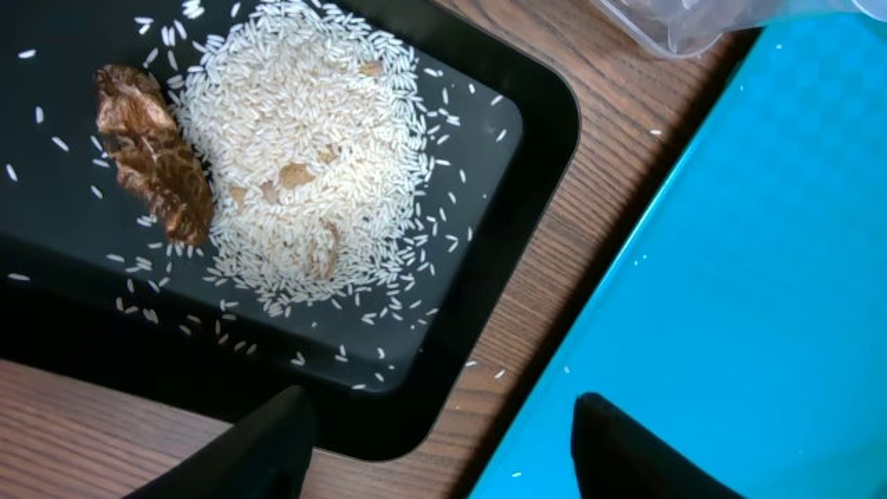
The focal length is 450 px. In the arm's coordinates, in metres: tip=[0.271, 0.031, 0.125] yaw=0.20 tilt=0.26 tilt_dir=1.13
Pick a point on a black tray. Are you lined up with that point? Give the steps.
Black tray: at (69, 337)
Where the gripper would land: (400, 254)
Offset right in the image ~ -0.146 m
Offset up in the image ~ -0.030 m
Image right, in the arm's axes = (cos(yaw), sin(yaw)) = (cos(0.20), sin(0.20)) = (0.980, 0.199)
Image up, in the arm's axes = (-sin(yaw), cos(yaw)) = (-0.199, 0.980)
Move = offset right * image right + offset up * image up = -0.146 * (0.980, 0.199) + (-0.030) * (-0.199, 0.980) = (-0.137, -0.058) m
New position = tip + move = (0.271, 0.031) + (-0.137, -0.058) = (0.134, -0.027) m
Distance to move = sqrt((-0.137)**2 + (-0.058)**2) = 0.149 m
Lined up (within 0.02 m)? 0.149 >= 0.02, so no
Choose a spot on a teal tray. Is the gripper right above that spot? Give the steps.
Teal tray: at (725, 340)
Where the gripper would land: (400, 254)
Offset right in the image ~ 0.190 m
Offset up in the image ~ -0.058 m
Image right, in the arm's axes = (cos(yaw), sin(yaw)) = (cos(0.20), sin(0.20)) = (0.980, 0.199)
Image up, in the arm's axes = (-sin(yaw), cos(yaw)) = (-0.199, 0.980)
Move = offset right * image right + offset up * image up = 0.190 * (0.980, 0.199) + (-0.058) * (-0.199, 0.980) = (0.198, -0.019) m
New position = tip + move = (0.271, 0.031) + (0.198, -0.019) = (0.469, 0.012) m
Distance to move = sqrt(0.198**2 + (-0.019)**2) = 0.199 m
Lined up (within 0.02 m)? 0.199 >= 0.02, so no
